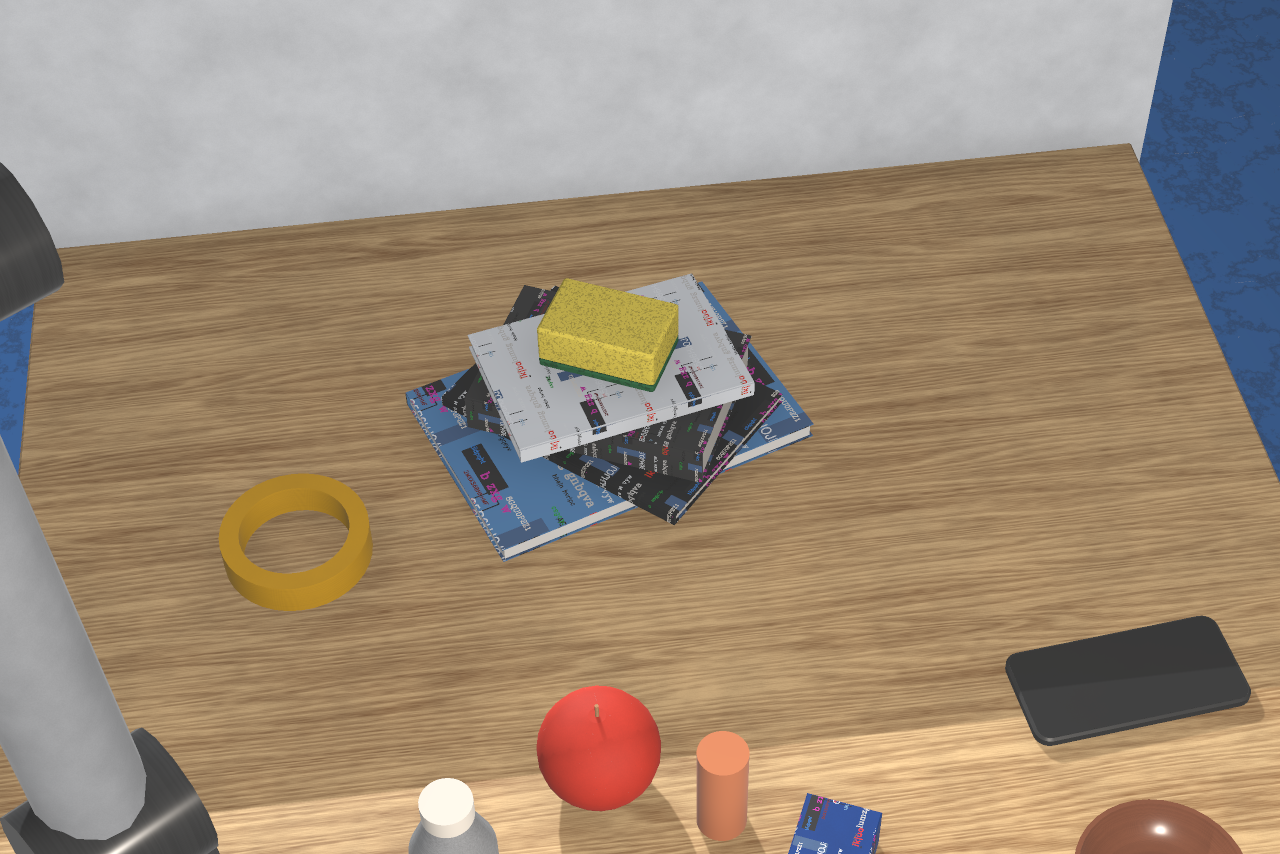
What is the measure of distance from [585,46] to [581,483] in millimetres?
347

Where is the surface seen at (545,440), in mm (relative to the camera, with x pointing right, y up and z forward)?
(-65, -9, 1447)

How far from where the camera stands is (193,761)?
135.5cm

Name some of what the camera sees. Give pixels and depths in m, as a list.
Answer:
- cylinder (722,785): 1.263 m

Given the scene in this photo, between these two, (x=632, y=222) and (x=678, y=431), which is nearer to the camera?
(x=678, y=431)

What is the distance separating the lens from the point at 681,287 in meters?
1.546

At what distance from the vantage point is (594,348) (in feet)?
4.797

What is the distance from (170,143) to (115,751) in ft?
2.031

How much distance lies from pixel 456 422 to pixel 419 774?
0.956 ft

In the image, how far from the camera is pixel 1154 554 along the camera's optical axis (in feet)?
4.775

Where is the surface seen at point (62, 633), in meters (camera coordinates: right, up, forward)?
(-0.298, -0.106, 1.091)

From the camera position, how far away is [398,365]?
158.9 cm

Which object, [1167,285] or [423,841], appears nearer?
[423,841]

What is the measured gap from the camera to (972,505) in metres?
1.488

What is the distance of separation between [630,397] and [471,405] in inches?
4.53

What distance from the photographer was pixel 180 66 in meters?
1.569

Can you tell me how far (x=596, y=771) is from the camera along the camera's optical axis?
127.6cm

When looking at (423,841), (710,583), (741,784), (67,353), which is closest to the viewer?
(423,841)
